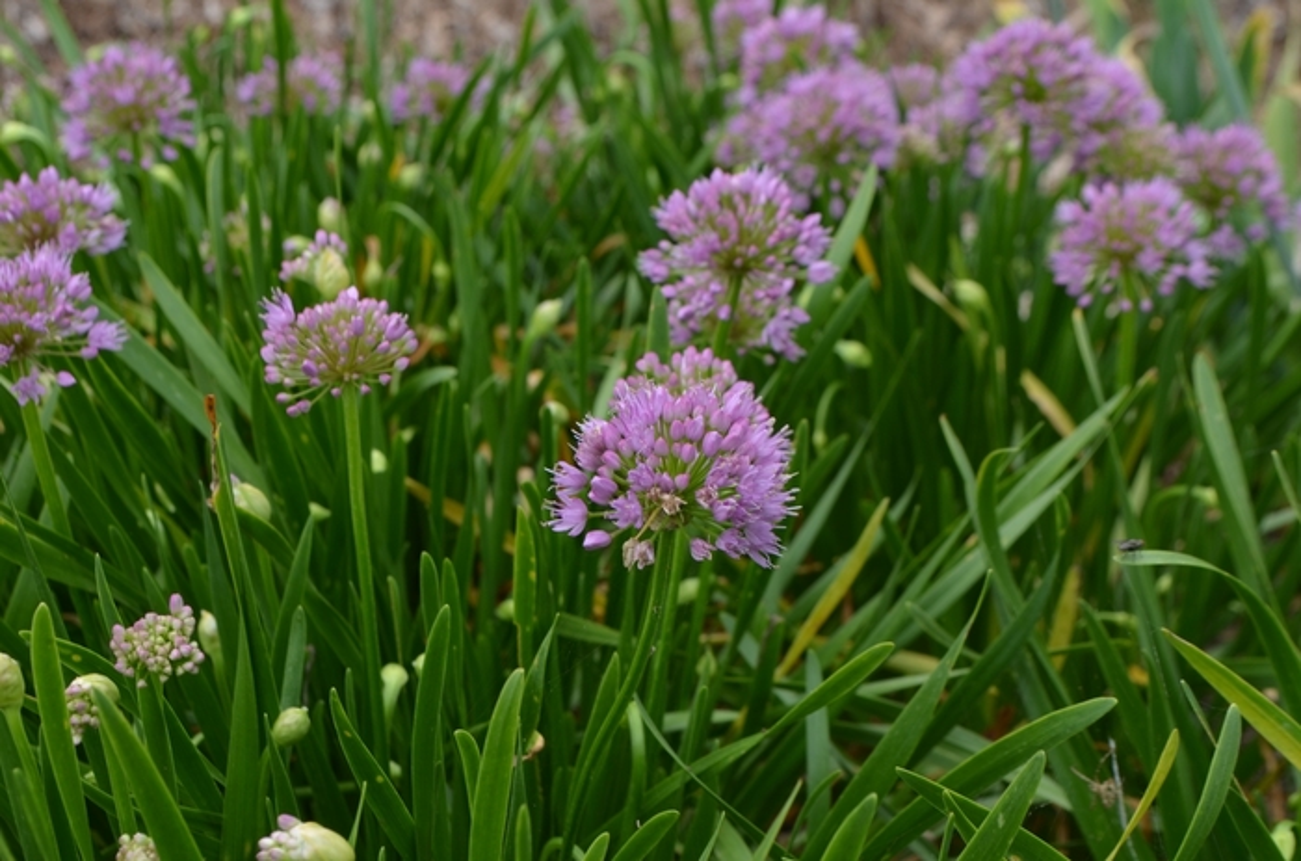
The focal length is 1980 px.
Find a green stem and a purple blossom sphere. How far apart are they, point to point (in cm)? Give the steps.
Green stem: at (365, 579), depth ≈ 46.7 cm
Purple blossom sphere: at (679, 465), depth ≈ 40.5 cm
Difference across the image ≈ 7.8 cm
Depth difference = 46.7 − 40.5 = 6.2 cm
Total distance = √(difference across the image² + depth difference²) = √(7.8² + 6.2²) = 10.0 cm
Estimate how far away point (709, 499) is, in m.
0.40
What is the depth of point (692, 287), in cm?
53.1
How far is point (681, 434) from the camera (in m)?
0.40
